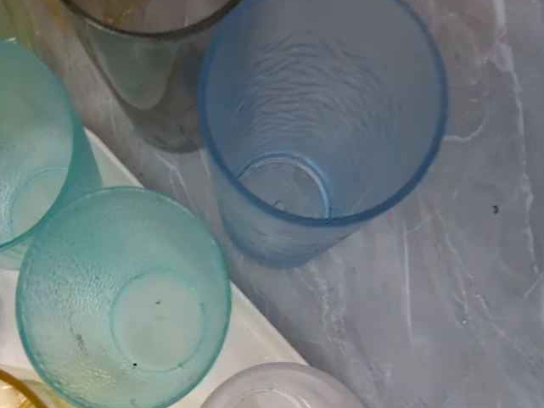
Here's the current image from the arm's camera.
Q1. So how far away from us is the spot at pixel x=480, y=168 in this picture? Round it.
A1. 35 centimeters

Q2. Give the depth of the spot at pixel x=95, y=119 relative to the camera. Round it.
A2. 34 centimeters

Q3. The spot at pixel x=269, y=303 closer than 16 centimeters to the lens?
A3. no

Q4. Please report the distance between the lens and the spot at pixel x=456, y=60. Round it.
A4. 37 centimeters

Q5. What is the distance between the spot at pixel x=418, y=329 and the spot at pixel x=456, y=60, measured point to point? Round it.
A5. 15 centimeters

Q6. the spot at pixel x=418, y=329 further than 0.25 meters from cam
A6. yes

